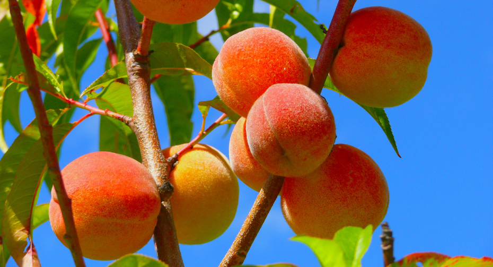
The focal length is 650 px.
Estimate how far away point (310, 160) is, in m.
0.374
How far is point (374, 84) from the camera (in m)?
0.393
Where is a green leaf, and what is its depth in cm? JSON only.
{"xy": [160, 65], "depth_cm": 51.4}
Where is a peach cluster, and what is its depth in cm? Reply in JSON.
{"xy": [293, 137], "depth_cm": 36.8}
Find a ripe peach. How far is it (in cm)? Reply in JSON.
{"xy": [107, 204], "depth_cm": 40.4}
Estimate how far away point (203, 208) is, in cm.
48.2
